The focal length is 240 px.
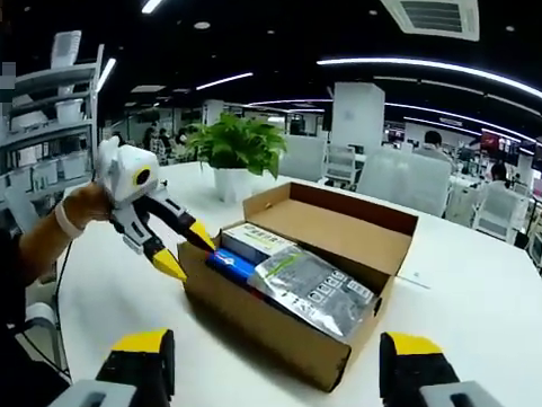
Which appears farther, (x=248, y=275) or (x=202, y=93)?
(x=202, y=93)

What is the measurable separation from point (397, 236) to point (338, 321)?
0.227 meters

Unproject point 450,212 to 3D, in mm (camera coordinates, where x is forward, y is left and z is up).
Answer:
(2326, -2202, -48)

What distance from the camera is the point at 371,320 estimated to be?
8.94 inches

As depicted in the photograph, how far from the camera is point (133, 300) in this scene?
33.3 centimetres

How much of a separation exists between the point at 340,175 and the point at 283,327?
3240 mm

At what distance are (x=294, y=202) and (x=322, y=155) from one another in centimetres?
149.4

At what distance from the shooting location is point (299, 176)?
1.983 metres

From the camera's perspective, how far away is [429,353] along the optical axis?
6.8 centimetres

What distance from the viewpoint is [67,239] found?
0.881 feet

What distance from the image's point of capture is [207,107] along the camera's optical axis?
5395mm

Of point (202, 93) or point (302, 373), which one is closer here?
point (302, 373)

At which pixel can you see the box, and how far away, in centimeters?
(295,292), 27.9 centimeters

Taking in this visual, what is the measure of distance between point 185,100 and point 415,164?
222.27 inches

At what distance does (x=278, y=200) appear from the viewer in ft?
1.767

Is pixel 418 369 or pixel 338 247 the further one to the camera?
pixel 338 247

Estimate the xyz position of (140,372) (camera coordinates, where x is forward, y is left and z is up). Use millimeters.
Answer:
(59, 47, -59)

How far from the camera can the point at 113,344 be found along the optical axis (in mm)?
235
